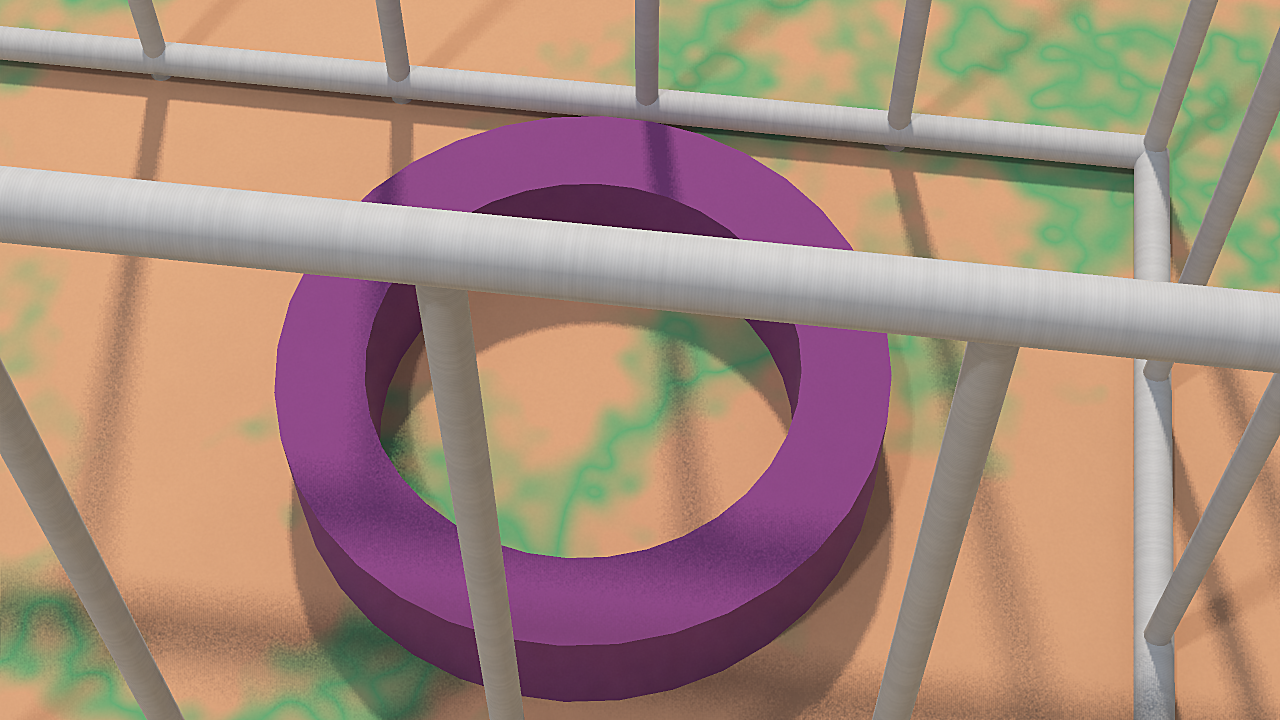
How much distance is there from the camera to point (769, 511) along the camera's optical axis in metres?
0.349

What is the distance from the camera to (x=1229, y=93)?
16.71 inches

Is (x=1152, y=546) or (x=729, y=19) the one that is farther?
(x=729, y=19)

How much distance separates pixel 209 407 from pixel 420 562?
0.216ft

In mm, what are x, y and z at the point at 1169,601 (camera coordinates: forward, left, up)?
(340, -86, -39)

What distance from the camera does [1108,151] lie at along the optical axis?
0.408 metres

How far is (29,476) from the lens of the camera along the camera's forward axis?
0.229 meters

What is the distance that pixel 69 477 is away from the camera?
37.9cm

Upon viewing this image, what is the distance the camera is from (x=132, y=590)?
36.8 cm

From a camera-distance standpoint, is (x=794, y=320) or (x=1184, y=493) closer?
(x=794, y=320)

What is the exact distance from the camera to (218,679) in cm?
35.9

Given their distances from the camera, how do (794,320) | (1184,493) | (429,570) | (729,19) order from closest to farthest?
1. (794,320)
2. (429,570)
3. (1184,493)
4. (729,19)

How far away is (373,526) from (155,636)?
4.8cm

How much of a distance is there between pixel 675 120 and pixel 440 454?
0.085 meters

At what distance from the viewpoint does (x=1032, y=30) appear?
0.433 meters

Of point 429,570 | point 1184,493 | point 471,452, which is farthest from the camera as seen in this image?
point 1184,493

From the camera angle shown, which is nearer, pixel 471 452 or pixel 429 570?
pixel 471 452

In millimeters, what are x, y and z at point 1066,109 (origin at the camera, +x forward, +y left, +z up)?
(422, -86, 51)

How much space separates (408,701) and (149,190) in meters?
0.188

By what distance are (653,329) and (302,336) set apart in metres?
0.068

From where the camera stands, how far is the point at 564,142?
388mm

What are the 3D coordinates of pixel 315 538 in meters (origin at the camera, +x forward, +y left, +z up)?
(0.366, 0.057, -0.031)
